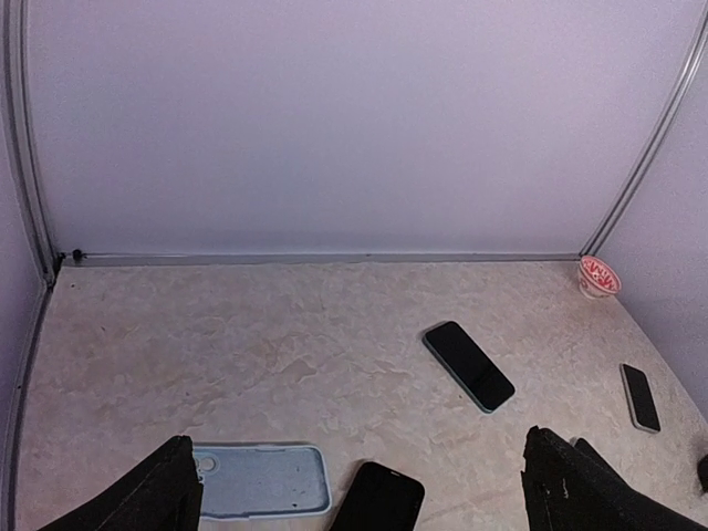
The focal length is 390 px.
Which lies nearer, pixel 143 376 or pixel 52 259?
pixel 143 376

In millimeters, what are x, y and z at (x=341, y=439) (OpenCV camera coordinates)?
(-15, 189, 398)

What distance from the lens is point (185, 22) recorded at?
1.141ft

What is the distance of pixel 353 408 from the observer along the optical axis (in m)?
0.43

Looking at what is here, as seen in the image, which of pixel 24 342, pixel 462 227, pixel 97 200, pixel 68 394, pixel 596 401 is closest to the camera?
pixel 68 394

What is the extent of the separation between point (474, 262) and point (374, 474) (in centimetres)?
48.0

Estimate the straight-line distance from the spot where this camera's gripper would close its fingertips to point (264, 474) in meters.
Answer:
0.31

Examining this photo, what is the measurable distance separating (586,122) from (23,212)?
0.94m

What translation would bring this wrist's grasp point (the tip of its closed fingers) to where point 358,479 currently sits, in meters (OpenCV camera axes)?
(0.002, 0.167, 0.265)

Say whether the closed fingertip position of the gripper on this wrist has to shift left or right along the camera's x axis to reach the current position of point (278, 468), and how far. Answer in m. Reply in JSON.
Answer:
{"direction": "left", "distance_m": 0.079}

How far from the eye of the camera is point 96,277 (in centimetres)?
46.8

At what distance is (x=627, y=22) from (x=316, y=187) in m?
0.64

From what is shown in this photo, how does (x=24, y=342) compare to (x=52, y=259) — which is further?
(x=52, y=259)

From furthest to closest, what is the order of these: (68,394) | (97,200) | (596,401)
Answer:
(596,401) > (97,200) > (68,394)

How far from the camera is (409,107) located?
1.690ft

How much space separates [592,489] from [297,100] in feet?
1.61

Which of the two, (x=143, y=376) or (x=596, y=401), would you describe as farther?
(x=596, y=401)

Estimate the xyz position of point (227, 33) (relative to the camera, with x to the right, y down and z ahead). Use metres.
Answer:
(-0.145, -0.264, 0.374)

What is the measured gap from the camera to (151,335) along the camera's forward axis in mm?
430

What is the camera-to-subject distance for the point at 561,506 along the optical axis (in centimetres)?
7.3

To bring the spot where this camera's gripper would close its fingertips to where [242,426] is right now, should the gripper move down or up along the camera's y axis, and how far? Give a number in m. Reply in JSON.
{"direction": "down", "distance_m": 0.119}

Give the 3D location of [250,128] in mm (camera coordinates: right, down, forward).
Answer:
(-134, -175, 466)

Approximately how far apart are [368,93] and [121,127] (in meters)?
0.32

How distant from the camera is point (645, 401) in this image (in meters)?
0.54

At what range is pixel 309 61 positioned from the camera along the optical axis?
1.407 feet

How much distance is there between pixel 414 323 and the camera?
22.34 inches

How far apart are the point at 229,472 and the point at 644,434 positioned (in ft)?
2.08
